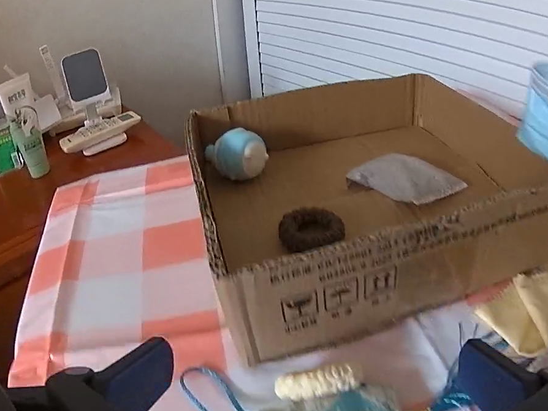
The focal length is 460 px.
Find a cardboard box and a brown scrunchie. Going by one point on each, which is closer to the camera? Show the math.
Cardboard box: pixel (404, 258), depth ≈ 25.5 cm
Brown scrunchie: pixel (306, 228), depth ≈ 33.4 cm
Comparison: 25.5 < 33.4
Closer to the camera: cardboard box
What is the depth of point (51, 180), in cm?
58.5
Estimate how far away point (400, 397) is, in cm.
25.0
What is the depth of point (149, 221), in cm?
39.6
